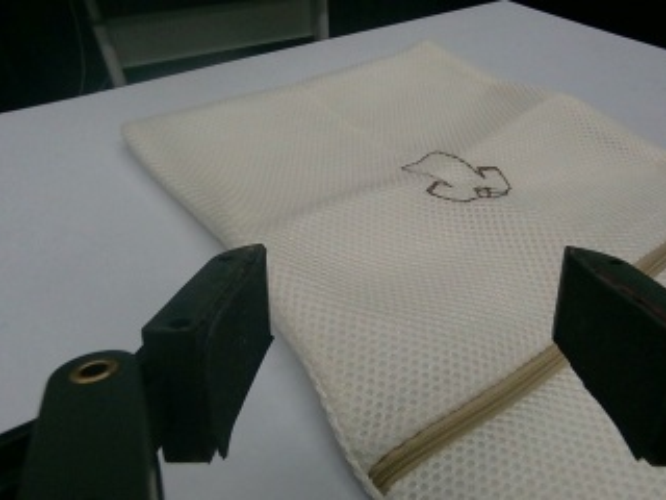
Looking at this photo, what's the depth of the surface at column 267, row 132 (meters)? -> 0.337 m
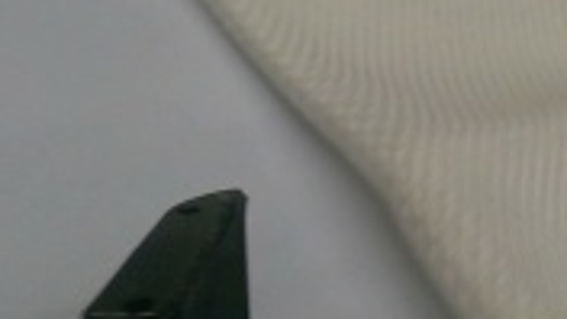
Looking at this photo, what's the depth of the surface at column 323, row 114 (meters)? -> 0.188 m
